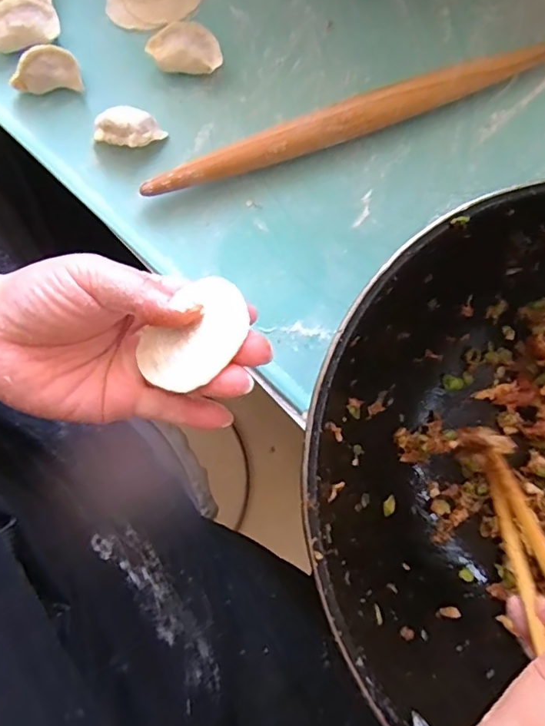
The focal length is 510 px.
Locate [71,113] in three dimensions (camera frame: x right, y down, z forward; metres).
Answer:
(-0.151, -0.188, 0.368)

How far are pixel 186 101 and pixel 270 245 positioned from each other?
0.129 meters

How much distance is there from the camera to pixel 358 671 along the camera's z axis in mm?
241

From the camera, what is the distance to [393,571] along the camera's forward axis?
0.309m

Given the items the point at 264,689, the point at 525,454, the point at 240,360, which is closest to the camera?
the point at 240,360

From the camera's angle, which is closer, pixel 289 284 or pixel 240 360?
pixel 240 360

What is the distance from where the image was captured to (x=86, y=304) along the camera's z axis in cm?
21.6

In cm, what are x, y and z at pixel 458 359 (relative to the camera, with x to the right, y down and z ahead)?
(12.3, -0.4, 34.2)

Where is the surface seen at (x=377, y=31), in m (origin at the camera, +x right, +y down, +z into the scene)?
(0.080, -0.254, 0.371)

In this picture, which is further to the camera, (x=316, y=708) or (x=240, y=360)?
(x=316, y=708)

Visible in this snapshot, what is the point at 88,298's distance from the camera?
0.708ft

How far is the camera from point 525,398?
0.333 m

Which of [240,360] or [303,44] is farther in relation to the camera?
[303,44]

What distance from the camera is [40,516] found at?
0.271m

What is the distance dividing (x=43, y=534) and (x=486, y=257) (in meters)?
0.288

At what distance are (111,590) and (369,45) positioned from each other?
400 millimetres

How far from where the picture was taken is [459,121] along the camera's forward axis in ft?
1.189

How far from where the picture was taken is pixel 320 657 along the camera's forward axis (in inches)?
15.65

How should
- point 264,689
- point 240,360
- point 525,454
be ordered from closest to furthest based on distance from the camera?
point 240,360 → point 525,454 → point 264,689

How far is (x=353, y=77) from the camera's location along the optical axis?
14.50 inches

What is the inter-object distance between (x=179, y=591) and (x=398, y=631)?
12.1 centimetres

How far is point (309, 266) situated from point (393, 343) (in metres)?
0.084

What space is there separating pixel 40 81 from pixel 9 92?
0.032m
